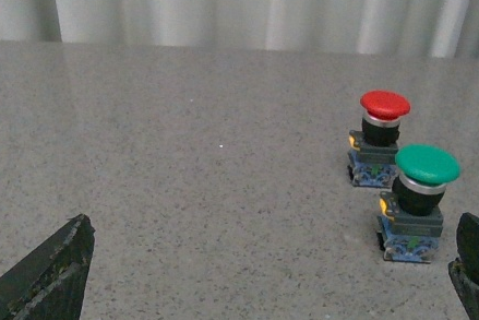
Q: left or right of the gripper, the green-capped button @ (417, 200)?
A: Right.
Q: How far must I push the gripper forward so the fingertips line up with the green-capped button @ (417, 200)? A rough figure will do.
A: 14 cm.
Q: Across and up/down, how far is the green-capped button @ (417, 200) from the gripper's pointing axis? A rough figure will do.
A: Right 11 cm, down 10 cm.
